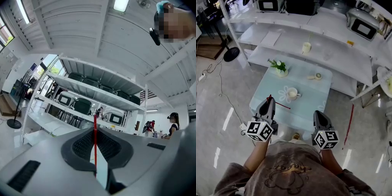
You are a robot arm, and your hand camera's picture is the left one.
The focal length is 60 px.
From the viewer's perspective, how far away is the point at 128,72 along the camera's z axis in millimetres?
1808

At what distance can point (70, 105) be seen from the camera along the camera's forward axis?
899mm

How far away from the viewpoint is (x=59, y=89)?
55.25 inches

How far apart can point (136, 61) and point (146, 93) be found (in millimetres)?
1191

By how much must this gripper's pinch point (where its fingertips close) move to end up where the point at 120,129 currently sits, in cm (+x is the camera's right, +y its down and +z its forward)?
(34.2, 41.5, 66.3)

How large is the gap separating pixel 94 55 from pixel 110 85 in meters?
1.170

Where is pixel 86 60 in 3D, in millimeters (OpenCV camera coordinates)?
(-405, -1314, 1768)

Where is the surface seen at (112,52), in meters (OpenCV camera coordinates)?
(0.481, -1.430, 1.530)

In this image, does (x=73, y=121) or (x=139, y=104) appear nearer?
(x=139, y=104)

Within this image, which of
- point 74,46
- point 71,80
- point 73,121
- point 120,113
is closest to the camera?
point 71,80

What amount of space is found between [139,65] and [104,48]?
1290 mm

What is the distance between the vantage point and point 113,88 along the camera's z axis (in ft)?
3.471

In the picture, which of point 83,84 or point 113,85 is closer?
point 83,84

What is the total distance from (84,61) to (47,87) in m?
5.310

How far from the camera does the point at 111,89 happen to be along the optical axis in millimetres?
1054

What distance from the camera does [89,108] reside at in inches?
39.49

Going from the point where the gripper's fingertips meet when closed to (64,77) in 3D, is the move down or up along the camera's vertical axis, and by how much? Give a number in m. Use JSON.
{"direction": "up", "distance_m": 0.400}

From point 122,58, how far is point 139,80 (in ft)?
3.133

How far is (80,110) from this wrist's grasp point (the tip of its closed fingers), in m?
0.886

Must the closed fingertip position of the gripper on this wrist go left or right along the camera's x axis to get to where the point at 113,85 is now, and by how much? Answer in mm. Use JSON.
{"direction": "right", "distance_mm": 392}

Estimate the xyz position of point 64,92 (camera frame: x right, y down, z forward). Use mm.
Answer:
(-597, -100, 934)

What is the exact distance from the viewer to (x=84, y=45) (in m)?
1.505

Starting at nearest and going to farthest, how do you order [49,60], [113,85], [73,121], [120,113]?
[120,113], [113,85], [73,121], [49,60]

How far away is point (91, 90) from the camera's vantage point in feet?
3.297

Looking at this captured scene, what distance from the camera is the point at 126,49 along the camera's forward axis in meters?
1.308

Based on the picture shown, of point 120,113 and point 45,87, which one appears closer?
point 120,113

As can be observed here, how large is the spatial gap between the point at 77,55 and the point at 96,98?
171.2 centimetres
